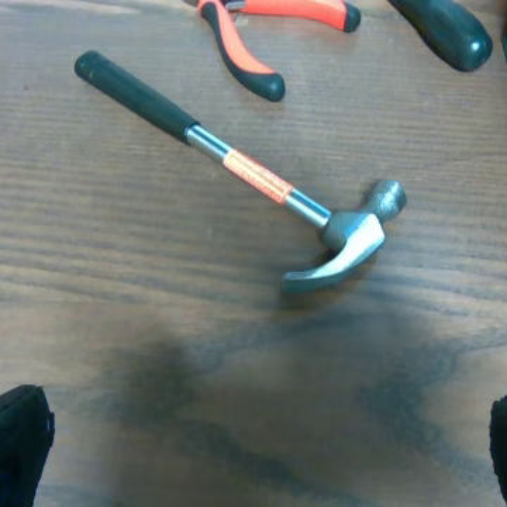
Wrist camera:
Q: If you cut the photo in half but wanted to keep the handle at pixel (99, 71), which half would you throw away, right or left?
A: right
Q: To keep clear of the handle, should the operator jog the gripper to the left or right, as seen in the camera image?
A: right
